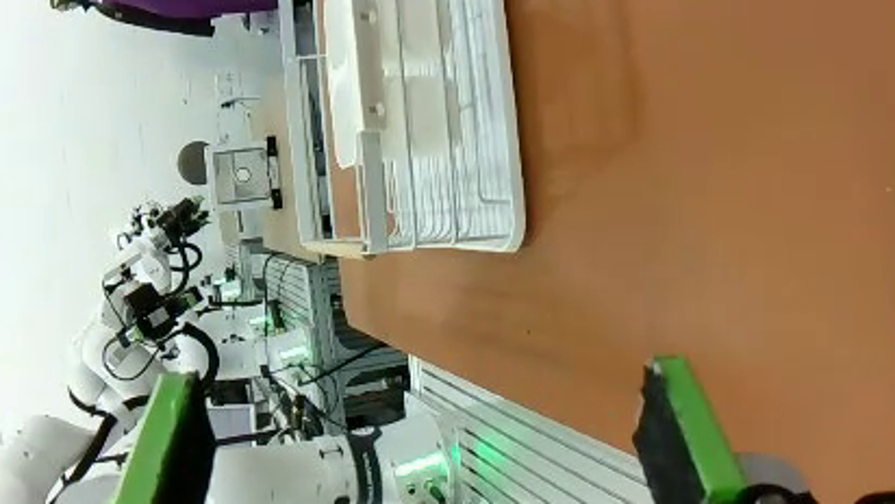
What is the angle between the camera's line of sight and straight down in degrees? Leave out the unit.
70
